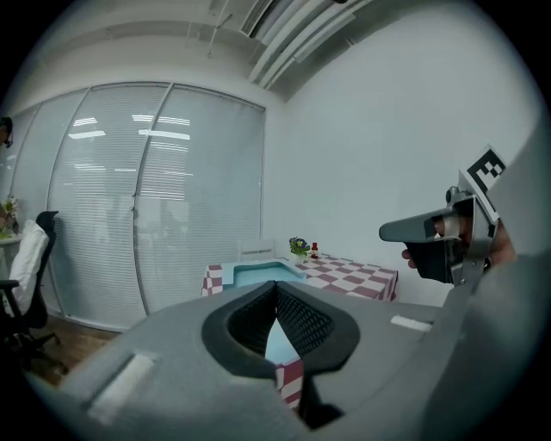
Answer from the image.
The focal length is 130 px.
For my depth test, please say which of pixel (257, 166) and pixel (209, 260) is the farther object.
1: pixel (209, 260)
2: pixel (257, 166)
2: pixel (257, 166)

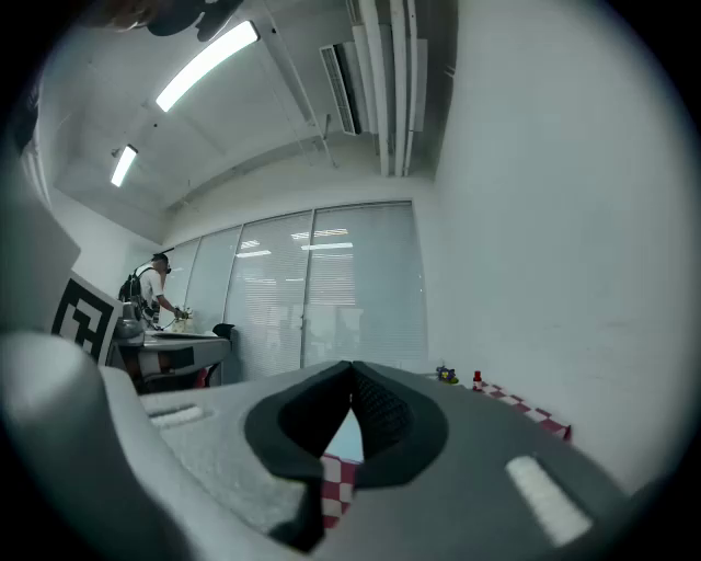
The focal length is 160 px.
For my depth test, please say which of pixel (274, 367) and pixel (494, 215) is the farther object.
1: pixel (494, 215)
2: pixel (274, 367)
2: pixel (274, 367)

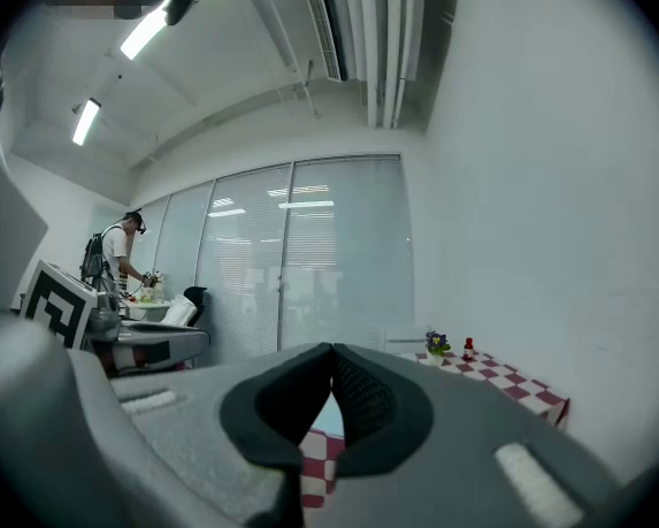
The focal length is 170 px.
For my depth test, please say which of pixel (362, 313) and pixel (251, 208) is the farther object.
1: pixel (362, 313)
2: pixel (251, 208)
2: pixel (251, 208)

